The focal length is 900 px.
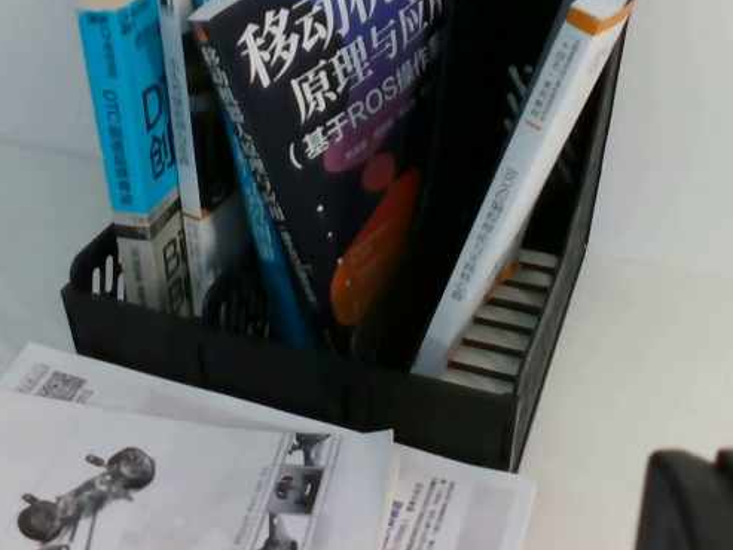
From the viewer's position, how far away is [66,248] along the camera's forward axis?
2.169ft

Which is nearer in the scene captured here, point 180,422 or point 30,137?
point 180,422

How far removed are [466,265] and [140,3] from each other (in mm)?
192

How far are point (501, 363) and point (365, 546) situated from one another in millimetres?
209

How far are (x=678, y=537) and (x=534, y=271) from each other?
0.548 metres

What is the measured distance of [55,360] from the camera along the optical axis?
0.501m

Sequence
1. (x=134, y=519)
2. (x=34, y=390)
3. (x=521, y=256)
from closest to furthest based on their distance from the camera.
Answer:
1. (x=134, y=519)
2. (x=34, y=390)
3. (x=521, y=256)

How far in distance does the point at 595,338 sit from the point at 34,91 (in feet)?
1.609

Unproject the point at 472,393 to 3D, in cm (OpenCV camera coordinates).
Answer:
(4.9, 5.5, 42.3)

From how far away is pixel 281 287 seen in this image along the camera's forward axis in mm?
502

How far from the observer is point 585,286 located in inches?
25.08

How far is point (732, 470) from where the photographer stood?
10.8 centimetres

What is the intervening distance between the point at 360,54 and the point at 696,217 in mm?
299

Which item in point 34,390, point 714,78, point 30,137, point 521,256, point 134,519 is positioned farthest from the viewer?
point 30,137

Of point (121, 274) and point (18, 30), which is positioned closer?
point (121, 274)

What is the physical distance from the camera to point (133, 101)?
42.8 cm

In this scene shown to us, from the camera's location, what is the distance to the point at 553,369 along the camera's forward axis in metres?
0.571

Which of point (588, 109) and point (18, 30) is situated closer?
point (588, 109)

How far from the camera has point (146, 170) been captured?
45.3cm

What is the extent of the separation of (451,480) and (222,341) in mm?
134

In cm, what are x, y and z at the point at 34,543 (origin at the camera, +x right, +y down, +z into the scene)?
(-14.3, 11.6, 39.0)

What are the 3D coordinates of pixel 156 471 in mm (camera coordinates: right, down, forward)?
(-98, 92, 422)

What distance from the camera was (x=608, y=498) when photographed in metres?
0.492
